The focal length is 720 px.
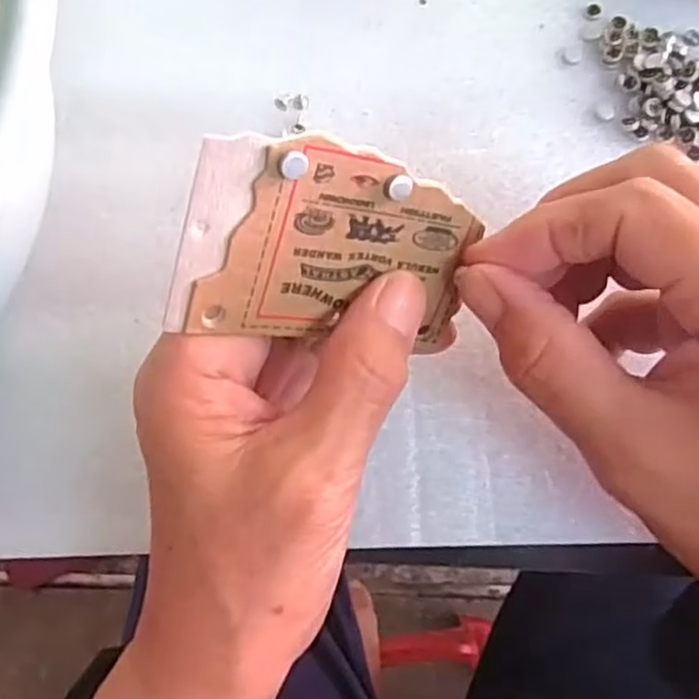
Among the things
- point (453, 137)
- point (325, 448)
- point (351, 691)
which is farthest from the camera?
point (351, 691)

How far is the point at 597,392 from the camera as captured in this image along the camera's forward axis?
0.587 ft

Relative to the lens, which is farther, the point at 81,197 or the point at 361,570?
the point at 361,570

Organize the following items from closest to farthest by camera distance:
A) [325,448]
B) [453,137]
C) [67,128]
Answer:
[325,448]
[67,128]
[453,137]

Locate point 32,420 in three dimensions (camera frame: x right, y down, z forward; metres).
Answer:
(-0.113, 0.025, 0.254)

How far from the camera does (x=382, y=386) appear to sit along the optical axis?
184 millimetres

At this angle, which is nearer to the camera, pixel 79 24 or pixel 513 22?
pixel 79 24

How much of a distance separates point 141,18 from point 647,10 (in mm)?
198

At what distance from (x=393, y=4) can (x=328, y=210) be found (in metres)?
0.15

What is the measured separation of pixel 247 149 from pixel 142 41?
0.439 feet

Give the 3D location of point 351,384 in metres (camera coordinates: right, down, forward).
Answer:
(0.000, 0.008, 0.181)

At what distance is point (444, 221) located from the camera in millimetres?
196

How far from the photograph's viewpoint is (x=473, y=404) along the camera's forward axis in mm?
247

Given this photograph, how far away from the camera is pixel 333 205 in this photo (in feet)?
0.59

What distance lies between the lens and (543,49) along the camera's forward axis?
0.28 meters

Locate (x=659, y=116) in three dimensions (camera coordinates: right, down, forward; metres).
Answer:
(0.115, -0.087, 0.265)

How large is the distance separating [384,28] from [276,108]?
2.23 inches

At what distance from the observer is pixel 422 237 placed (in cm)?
19.6

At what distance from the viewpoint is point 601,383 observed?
0.18 metres

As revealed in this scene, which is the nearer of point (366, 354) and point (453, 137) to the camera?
point (366, 354)

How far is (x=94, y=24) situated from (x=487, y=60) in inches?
5.96

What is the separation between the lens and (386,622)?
0.94 m

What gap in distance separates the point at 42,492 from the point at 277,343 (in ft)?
0.36
